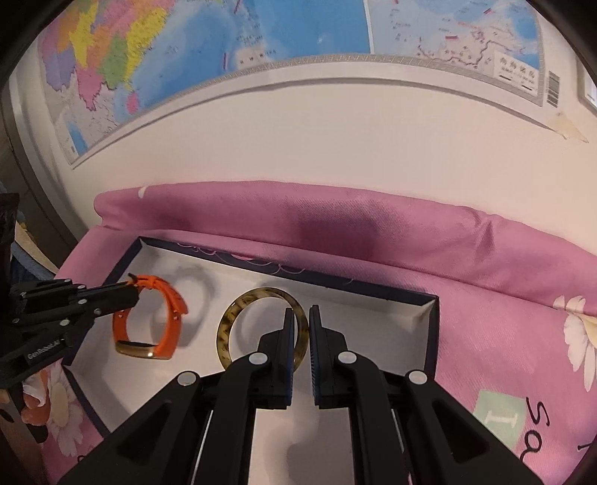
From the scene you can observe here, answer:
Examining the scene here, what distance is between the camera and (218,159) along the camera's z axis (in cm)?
22.0

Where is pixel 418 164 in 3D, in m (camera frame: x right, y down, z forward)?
(0.093, -0.074, 0.152)

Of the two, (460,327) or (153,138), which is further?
(153,138)

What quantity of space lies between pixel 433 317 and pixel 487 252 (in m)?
0.094

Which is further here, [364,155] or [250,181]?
[250,181]

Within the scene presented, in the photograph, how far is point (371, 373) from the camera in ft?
0.210

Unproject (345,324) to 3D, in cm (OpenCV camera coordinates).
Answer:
(3.2, 4.6, 15.3)

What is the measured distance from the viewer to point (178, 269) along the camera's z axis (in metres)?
0.210

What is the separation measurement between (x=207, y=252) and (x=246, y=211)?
0.065 metres

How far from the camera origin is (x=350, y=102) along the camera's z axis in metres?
0.136

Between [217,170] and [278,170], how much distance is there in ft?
0.255

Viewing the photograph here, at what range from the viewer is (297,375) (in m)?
0.135

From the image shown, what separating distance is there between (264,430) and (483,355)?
0.509 feet

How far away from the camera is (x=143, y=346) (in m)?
0.118

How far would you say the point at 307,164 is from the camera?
0.628 ft

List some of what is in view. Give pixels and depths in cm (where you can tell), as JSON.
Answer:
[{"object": "tortoiseshell bangle", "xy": [231, 321]}, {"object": "map", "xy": [224, 45]}, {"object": "box", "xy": [429, 336], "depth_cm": 11.6}]

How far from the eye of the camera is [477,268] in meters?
0.160

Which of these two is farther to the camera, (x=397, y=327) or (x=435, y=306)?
(x=397, y=327)
